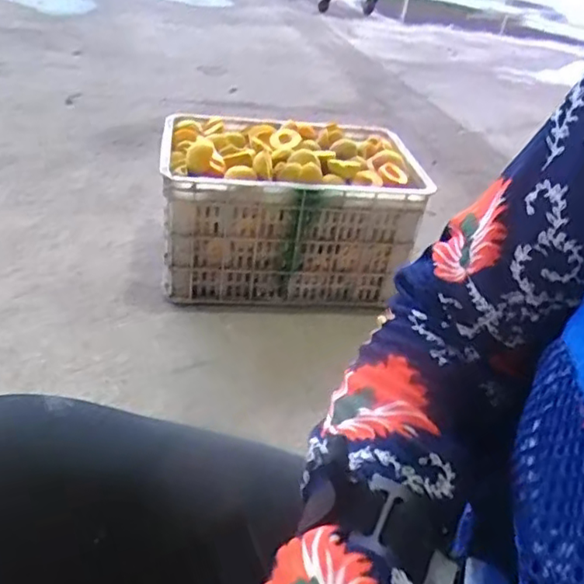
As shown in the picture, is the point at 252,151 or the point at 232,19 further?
the point at 232,19

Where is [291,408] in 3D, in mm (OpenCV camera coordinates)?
(-1, 204, 1064)

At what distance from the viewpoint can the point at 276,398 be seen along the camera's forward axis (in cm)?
107.5

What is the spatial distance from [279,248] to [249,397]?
317 millimetres

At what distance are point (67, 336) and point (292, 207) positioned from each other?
49.0 cm

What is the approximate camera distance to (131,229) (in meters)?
1.41

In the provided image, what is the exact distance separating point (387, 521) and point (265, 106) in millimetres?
2045

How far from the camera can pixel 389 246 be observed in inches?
50.64

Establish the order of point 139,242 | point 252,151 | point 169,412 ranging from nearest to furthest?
1. point 169,412
2. point 252,151
3. point 139,242

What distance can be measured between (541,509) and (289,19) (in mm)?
2253

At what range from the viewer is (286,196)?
1161 millimetres

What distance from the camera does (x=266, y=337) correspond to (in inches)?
47.52

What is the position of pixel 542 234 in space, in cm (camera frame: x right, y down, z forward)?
(11.4, -2.6, 27.6)

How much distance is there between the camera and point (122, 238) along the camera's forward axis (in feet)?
4.62

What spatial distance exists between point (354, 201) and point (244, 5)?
110.7 cm

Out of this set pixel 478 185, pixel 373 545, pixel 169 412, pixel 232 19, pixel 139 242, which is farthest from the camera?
pixel 478 185

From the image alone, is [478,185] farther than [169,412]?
Yes

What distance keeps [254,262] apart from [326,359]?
24.9cm

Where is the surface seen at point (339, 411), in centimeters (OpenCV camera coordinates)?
(2.5, 6.1, 31.3)

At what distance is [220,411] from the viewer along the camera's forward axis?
104.9 centimetres

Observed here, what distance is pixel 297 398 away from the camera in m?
1.08

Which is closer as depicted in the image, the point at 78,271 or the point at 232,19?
the point at 78,271

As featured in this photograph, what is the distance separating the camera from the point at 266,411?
105.7 cm
